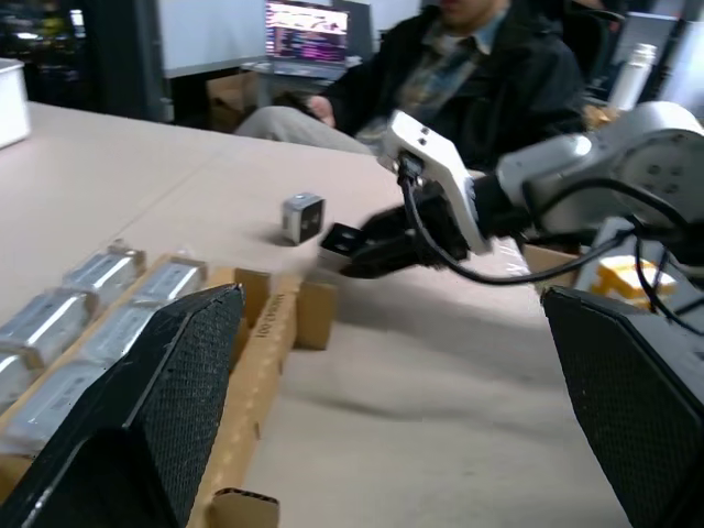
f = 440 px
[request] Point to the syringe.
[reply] I don't see any syringe in this image.
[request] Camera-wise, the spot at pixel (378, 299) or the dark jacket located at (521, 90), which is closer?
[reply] the spot at pixel (378, 299)
